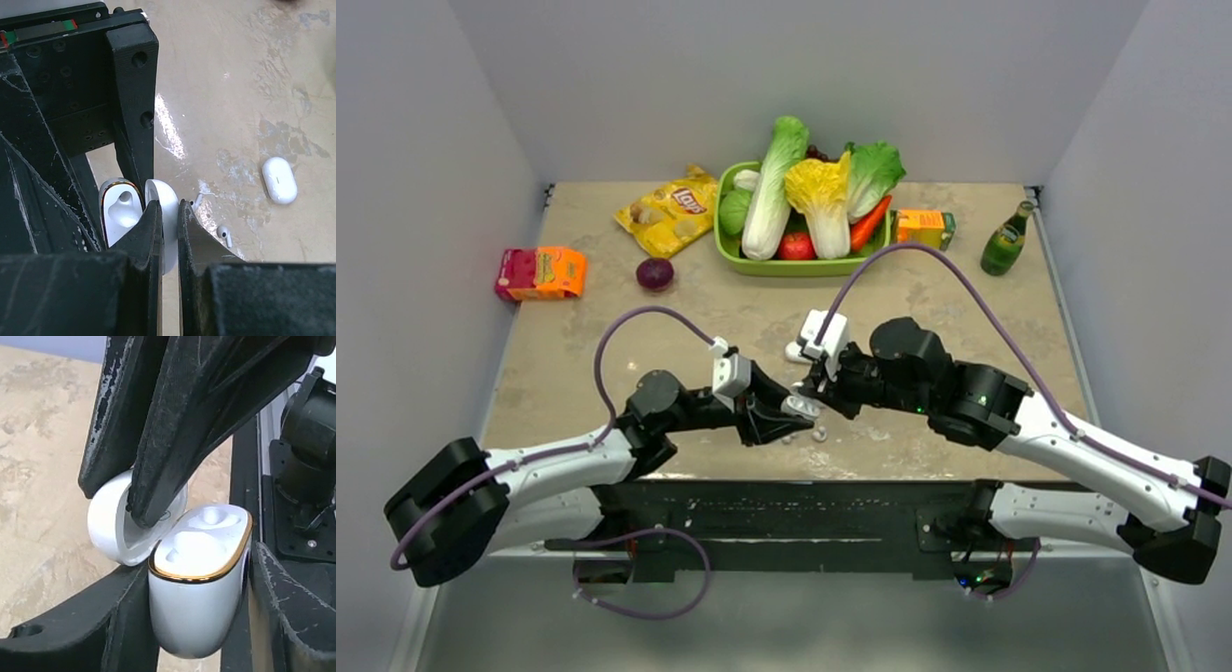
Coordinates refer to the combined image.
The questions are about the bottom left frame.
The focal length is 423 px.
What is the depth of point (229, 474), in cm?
51.6
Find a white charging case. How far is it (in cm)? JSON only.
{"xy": [196, 603], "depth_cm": 10.3}
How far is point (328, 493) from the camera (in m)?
0.47
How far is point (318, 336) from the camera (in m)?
0.13
